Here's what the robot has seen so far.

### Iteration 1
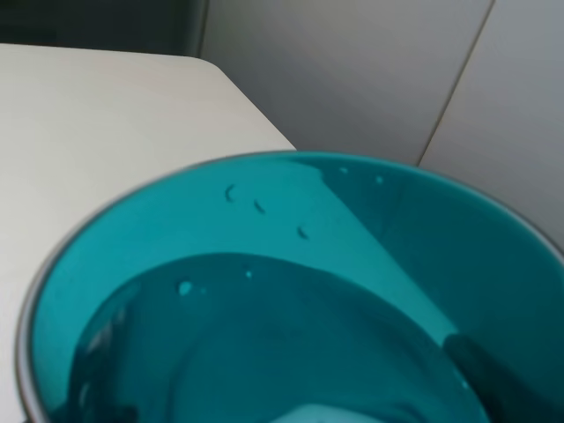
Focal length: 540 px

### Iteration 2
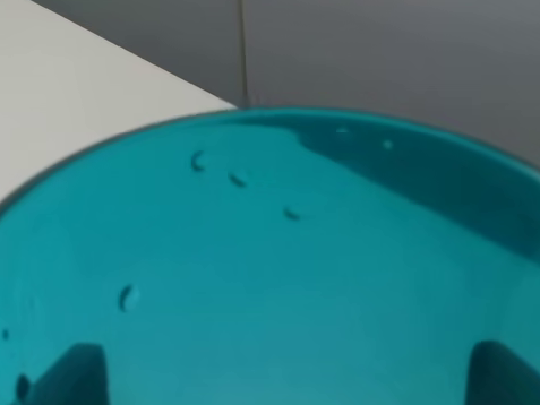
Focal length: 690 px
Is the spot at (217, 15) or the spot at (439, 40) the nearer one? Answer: spot at (439, 40)
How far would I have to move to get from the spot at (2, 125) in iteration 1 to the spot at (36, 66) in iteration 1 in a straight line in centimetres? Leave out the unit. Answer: 9.8
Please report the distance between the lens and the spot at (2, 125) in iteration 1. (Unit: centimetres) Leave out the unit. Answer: 38.4
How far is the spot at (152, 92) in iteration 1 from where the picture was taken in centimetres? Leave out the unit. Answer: 47.5
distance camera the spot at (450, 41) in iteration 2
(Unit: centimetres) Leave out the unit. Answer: 43.0
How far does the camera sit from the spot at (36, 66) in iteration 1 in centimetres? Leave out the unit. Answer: 46.0
